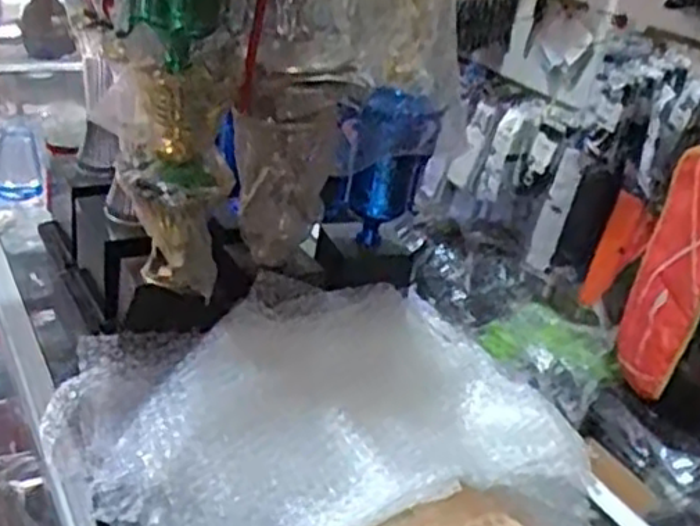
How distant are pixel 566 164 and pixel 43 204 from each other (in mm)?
1622

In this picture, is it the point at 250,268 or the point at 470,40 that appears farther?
the point at 470,40

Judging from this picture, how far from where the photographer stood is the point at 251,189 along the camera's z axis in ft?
2.404

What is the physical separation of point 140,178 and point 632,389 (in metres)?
1.789

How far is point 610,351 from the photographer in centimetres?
232.8

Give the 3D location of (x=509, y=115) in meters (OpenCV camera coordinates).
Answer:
(0.474, -0.443, 2.604)

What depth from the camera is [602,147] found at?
2.279m

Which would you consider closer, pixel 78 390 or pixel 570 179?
pixel 78 390

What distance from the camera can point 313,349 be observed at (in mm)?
773

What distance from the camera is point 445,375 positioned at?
2.615 ft

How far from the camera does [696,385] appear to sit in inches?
82.34

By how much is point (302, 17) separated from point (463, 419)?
1.213 feet

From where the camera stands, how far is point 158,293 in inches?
28.30

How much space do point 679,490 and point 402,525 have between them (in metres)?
1.699

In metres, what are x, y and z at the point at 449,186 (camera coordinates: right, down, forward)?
(0.317, -0.247, 2.774)

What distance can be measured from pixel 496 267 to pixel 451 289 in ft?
0.571

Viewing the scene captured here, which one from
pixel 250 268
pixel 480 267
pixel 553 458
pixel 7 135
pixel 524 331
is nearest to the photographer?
pixel 553 458

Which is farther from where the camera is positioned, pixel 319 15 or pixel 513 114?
pixel 513 114

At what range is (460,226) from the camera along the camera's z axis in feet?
9.210

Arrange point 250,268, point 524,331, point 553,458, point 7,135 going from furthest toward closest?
point 524,331 → point 7,135 → point 250,268 → point 553,458

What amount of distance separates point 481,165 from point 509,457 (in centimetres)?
206.9

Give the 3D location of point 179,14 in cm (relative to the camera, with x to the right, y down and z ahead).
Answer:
(-13.5, -19.6, 65.2)

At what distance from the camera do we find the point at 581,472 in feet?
2.303
